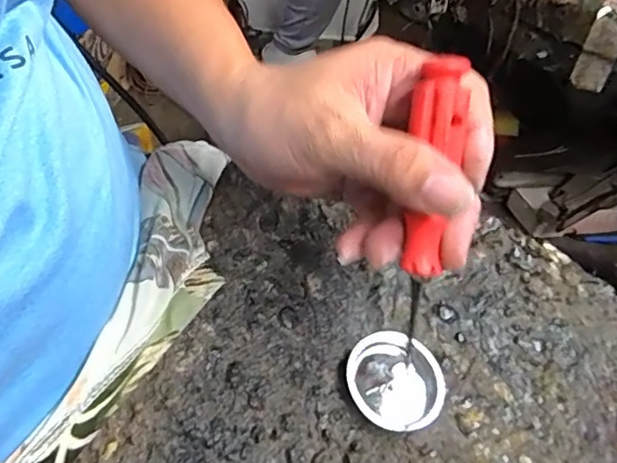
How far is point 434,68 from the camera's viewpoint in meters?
0.230

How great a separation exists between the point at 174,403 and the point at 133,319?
4.4cm

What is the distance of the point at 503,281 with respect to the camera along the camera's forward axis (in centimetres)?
33.7

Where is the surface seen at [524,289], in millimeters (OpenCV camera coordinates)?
(121, 31, 336)

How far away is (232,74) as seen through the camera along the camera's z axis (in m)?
0.267

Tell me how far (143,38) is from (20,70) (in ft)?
0.312

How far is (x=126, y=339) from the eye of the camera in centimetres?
26.2

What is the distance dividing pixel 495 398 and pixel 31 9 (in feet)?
0.949

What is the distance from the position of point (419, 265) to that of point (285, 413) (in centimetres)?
9.9

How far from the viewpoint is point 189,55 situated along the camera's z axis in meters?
0.279

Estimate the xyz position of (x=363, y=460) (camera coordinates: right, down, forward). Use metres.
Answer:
(0.023, 0.102, 0.273)

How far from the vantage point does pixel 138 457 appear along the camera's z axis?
0.838 feet

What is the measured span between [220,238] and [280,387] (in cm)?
8.9

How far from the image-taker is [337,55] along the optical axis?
0.245m

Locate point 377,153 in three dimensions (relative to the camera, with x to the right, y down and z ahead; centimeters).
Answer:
(2.7, -3.2, 22.1)

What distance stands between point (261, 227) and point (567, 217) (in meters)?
0.369

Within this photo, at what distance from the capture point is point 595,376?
12.68 inches

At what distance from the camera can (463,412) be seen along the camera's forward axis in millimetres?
296
